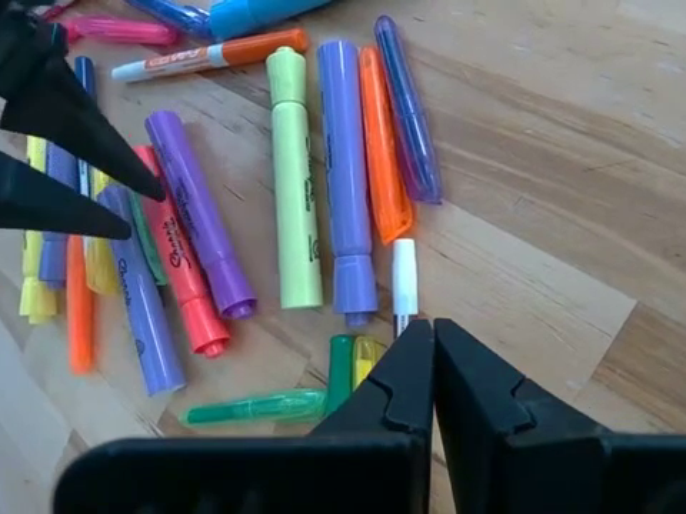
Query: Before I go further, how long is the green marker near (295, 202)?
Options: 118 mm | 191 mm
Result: 118 mm
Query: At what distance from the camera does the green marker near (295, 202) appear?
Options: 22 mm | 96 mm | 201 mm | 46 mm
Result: 201 mm
